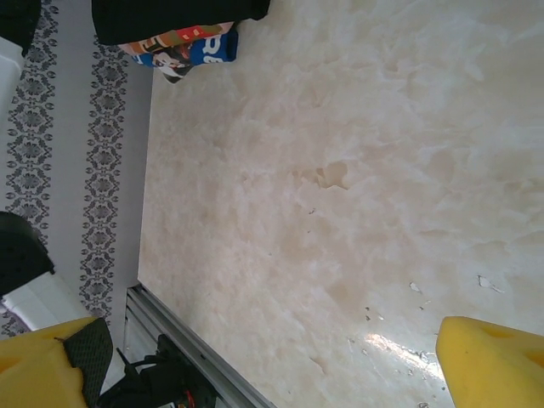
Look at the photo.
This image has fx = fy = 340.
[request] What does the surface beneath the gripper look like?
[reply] Glossy beige, marble-patterned surface
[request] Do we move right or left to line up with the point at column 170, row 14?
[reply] Left
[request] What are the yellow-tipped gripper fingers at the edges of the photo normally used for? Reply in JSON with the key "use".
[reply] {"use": "grasping and holding objects"}
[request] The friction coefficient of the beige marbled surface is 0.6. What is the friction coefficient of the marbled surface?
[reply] The marbled surface has a friction coefficient of 0.6.
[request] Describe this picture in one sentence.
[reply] Two yellow gripper fingertips are held over a shiny beige marbled surface with small bits of debris on it, with dark and colourful printed fabric at the top and a grey area with black ornamental bands on the left.
